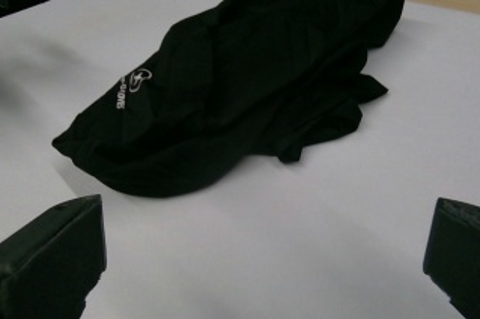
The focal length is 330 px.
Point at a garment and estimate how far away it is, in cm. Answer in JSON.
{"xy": [244, 97], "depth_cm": 21.0}
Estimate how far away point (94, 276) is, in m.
0.081
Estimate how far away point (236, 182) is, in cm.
21.3
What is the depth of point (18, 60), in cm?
36.6
